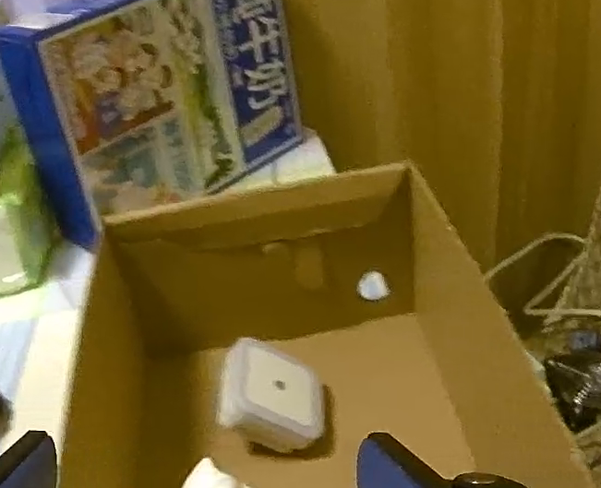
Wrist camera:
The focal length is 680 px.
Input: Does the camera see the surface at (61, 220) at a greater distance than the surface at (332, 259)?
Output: Yes
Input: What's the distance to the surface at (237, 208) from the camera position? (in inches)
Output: Roughly 18.0 in.
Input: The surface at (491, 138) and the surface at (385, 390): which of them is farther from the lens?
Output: The surface at (491, 138) sits farther back.
